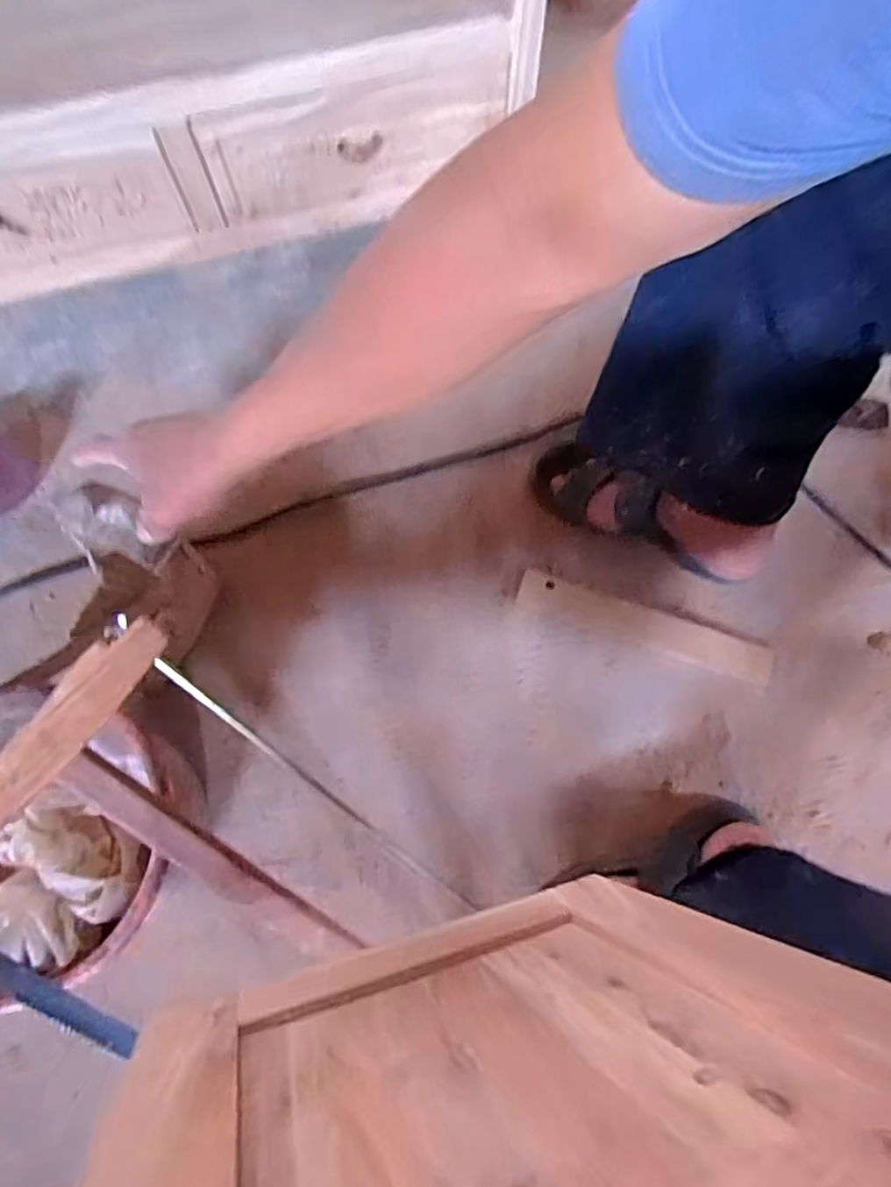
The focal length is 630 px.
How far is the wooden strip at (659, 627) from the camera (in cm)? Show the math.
Edges: (518, 588), (771, 668)
True span ≈ 29.7 cm
Span in pixels = √((771 - 518)² + (668 - 588)²) = 265 px
Distance from the camera = focal length · true span / span in pixels = 630 · 29.7 / 265 = 70.6 cm
